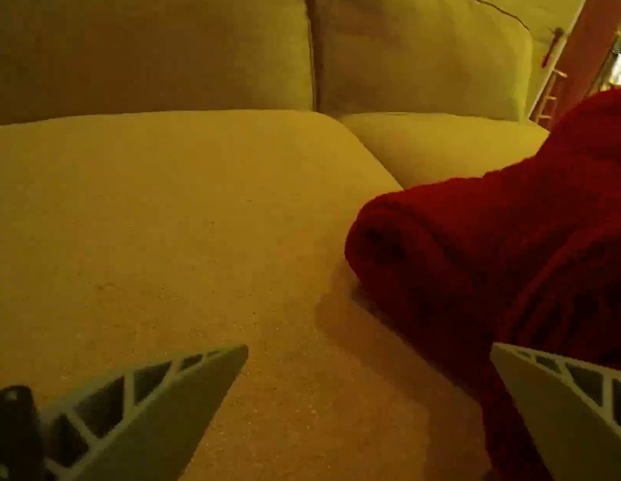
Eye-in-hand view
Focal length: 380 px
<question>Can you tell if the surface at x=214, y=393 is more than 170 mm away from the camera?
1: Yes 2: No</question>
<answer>2</answer>
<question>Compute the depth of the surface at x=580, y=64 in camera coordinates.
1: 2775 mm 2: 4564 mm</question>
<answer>1</answer>
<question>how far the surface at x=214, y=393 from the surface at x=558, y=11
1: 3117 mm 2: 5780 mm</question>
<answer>1</answer>
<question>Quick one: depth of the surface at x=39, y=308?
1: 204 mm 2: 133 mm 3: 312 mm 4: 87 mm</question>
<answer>1</answer>
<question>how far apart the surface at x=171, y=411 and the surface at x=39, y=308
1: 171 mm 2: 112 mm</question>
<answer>1</answer>
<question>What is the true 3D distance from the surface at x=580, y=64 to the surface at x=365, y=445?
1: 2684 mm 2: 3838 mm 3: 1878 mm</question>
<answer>2</answer>
